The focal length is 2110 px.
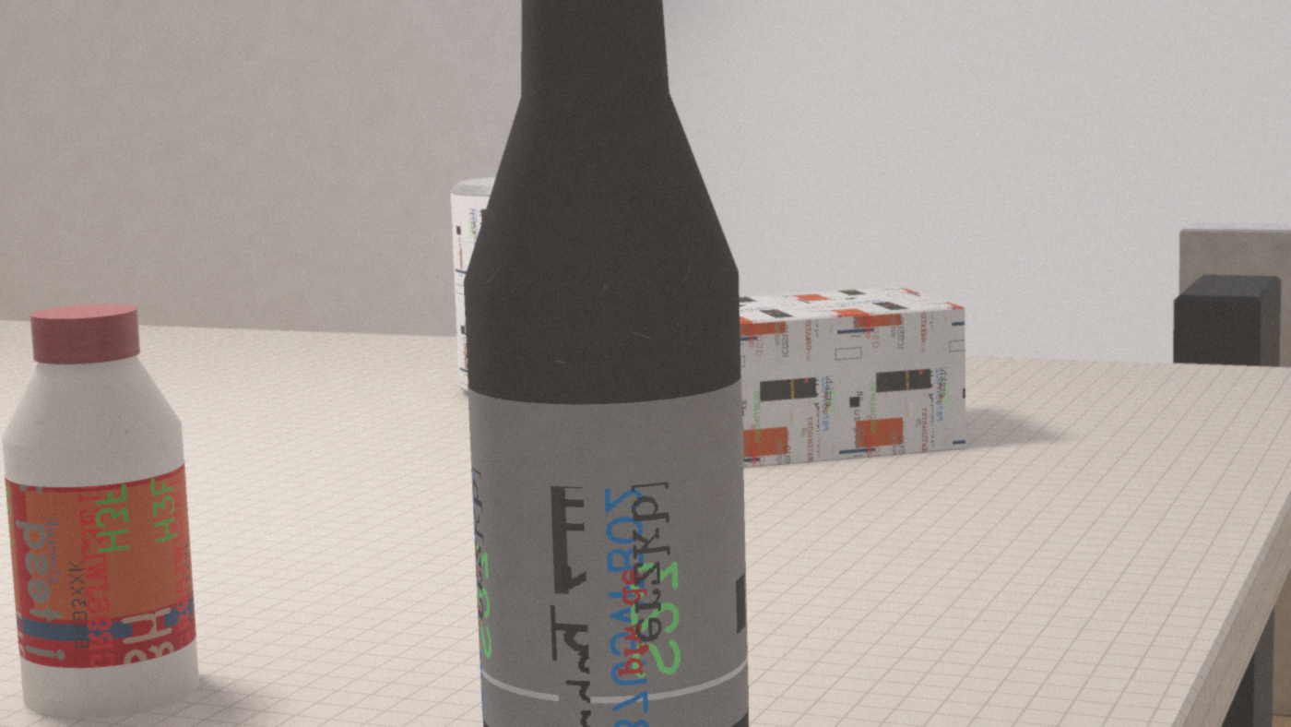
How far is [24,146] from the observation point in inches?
167.13

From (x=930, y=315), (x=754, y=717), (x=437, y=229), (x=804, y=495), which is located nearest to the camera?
(x=754, y=717)

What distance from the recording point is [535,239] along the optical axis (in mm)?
435

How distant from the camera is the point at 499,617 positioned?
0.45 meters

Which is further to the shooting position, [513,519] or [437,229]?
[437,229]

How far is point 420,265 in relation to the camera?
17.559 feet

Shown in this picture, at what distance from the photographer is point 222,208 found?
15.535ft

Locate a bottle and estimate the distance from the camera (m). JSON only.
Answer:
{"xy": [98, 523], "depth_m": 0.593}

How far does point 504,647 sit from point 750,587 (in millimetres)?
272

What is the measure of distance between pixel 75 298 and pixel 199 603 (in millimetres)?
3817

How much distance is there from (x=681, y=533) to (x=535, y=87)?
3.89 inches

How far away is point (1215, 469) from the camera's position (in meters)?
0.87

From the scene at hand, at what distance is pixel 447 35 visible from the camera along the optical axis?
538.4cm

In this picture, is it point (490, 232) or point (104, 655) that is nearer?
point (490, 232)

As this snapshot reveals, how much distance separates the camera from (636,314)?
1.416ft

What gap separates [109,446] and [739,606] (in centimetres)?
21.7

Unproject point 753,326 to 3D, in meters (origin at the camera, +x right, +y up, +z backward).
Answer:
(0.046, 0.016, -0.892)

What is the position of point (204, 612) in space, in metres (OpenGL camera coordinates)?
(-0.148, -0.083, -0.706)
